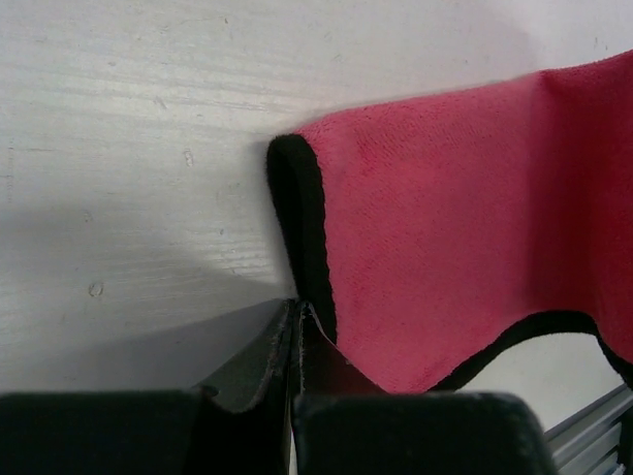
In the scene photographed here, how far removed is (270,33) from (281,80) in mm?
15

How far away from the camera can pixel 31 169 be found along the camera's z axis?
0.103m

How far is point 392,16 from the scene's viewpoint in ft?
0.520

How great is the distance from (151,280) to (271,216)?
0.044 meters

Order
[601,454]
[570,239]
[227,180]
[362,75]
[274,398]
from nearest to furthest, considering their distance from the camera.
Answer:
[274,398], [227,180], [362,75], [570,239], [601,454]

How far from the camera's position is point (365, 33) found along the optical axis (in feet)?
0.501

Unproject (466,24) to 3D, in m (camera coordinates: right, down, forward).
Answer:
(0.068, -0.097, 0.182)

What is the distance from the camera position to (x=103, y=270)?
4.53 inches

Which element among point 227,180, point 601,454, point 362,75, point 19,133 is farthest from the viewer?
point 601,454

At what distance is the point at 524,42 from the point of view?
0.207m

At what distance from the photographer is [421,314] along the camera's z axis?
17.7 centimetres

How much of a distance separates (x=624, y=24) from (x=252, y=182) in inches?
11.27

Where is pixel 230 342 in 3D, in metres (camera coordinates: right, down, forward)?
(-0.030, 0.036, 0.140)

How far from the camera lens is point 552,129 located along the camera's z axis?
192mm

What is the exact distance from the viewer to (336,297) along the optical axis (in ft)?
0.494

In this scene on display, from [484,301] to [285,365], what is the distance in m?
0.141

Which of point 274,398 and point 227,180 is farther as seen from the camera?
point 227,180

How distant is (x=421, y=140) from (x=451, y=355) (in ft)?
0.340

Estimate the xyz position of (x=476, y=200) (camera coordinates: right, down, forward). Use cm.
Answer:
(7.4, -1.7, 18.4)

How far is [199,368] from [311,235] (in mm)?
58

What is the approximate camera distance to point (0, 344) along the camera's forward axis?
0.341ft

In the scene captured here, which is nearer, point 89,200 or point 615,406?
point 89,200

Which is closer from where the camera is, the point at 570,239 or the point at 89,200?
the point at 89,200
